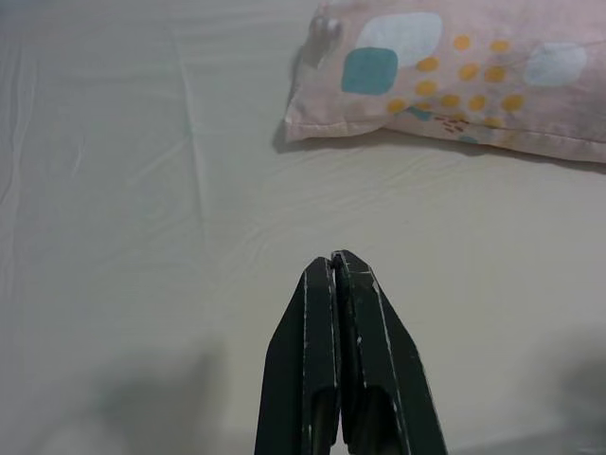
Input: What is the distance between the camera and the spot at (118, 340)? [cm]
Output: 36.2 centimetres
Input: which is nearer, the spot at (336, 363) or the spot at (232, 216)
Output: the spot at (336, 363)
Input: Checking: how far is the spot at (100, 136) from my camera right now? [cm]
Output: 52.8 centimetres
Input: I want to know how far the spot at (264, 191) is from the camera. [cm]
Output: 41.7 centimetres
